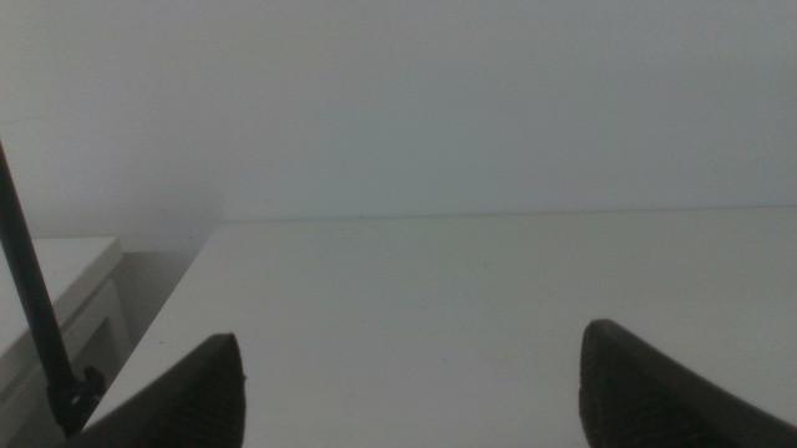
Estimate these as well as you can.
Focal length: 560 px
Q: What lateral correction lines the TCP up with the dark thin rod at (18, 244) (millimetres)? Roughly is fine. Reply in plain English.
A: 286mm left, approximately.
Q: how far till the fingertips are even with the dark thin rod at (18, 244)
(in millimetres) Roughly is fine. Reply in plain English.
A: About 288mm, forward only.
